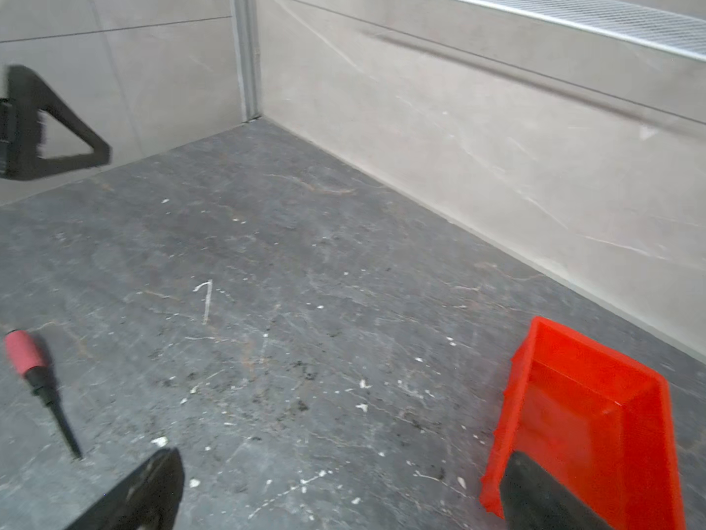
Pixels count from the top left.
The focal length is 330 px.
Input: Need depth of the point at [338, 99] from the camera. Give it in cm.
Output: Looks like 68.5 centimeters.
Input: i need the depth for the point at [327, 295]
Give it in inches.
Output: 17.7 inches or so.
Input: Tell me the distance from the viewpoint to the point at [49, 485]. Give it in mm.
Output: It's 272 millimeters away.
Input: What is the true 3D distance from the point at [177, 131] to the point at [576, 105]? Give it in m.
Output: That's roughly 0.751 meters.
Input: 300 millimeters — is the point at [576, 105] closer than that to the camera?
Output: No
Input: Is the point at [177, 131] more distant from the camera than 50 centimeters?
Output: Yes
